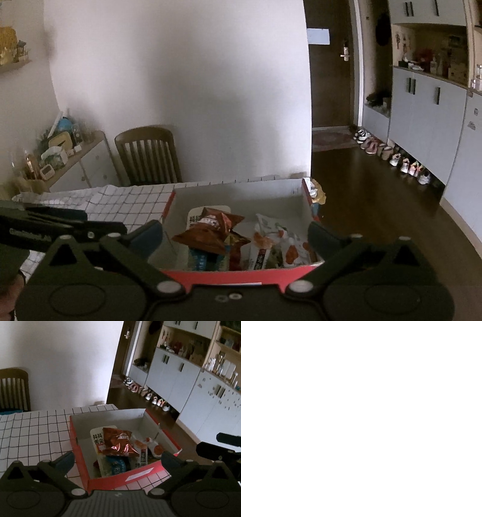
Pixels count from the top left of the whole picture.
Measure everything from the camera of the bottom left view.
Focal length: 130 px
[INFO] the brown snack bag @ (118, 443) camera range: 31 centimetres
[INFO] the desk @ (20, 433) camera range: 39 centimetres
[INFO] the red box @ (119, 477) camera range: 28 centimetres
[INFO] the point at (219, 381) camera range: 134 centimetres
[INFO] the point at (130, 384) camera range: 272 centimetres
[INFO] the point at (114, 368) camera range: 294 centimetres
